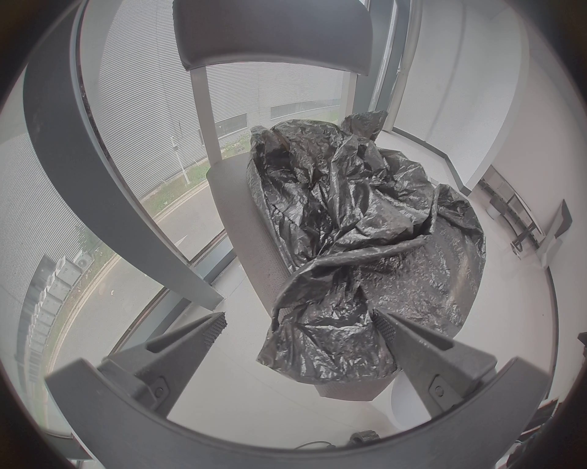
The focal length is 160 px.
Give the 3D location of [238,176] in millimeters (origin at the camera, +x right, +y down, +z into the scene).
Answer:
(-85, -87, 220)

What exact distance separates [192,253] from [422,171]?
25.79 inches

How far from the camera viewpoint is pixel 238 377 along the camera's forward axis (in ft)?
1.234

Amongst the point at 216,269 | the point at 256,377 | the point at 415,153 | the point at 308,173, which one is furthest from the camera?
the point at 415,153

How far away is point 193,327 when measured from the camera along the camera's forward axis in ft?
0.216

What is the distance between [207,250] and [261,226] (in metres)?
0.496

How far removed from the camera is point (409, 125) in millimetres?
1869

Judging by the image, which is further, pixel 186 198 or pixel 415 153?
pixel 415 153

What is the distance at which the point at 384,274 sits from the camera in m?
0.136

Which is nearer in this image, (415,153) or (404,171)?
(404,171)

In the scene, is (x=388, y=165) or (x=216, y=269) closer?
(x=388, y=165)

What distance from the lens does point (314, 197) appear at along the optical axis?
0.509ft

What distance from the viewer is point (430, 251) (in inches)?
6.30

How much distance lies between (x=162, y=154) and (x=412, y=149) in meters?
2.638

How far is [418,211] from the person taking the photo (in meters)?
0.133

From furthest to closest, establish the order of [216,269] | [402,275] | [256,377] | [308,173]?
[216,269] > [256,377] > [308,173] > [402,275]

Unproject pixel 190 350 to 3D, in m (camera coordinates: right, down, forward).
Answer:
(-0.049, 0.054, 0.055)

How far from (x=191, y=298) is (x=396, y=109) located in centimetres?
300.6

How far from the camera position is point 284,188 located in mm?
159

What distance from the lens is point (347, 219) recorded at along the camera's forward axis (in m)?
0.121

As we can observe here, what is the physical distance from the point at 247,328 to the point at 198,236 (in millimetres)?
360

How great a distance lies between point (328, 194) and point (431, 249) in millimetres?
154

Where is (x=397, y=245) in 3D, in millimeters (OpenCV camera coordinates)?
(77, 8, 107)
